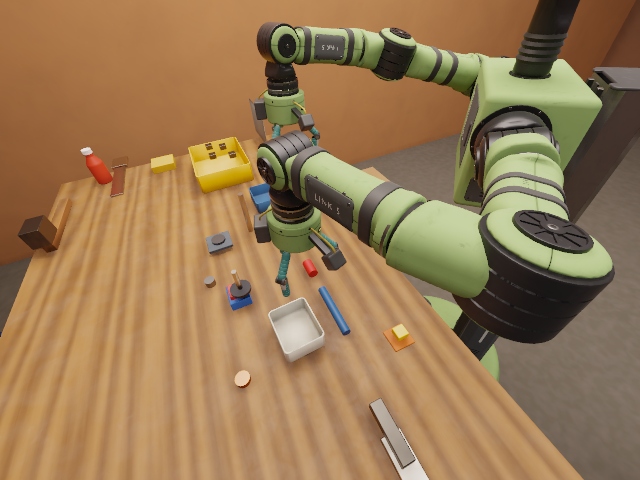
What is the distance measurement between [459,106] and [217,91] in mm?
2420

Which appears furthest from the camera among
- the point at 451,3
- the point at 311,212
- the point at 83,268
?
the point at 451,3

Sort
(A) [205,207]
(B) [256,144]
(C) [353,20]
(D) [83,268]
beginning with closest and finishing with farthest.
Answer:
1. (D) [83,268]
2. (A) [205,207]
3. (B) [256,144]
4. (C) [353,20]

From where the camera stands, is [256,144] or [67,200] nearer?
[67,200]

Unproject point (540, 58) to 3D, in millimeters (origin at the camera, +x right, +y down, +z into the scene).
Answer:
(385, -317, 499)

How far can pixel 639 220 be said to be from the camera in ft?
6.77

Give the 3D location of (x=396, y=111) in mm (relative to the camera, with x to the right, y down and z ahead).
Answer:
(723, -1214, 2698)

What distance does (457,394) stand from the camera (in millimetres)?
534

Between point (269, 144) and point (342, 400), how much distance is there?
0.47m

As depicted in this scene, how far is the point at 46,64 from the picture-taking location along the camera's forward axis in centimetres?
156.0

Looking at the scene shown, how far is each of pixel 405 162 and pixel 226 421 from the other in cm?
275.7

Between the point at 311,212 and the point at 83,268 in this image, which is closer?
the point at 311,212

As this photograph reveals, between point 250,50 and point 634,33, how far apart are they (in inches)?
181.57

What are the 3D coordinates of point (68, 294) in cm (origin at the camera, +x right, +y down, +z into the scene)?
(-66.8, 14.5, 75.8)

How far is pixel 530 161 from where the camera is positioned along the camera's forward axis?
1.175 feet

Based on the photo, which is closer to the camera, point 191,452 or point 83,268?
point 191,452

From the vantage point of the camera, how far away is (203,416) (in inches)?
20.91

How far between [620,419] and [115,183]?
231.3 centimetres

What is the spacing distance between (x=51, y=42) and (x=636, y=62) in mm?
5709

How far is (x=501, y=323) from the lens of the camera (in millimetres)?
217

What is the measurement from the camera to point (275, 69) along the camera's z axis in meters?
0.54

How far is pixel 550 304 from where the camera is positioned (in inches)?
7.62

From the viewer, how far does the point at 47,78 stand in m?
1.59
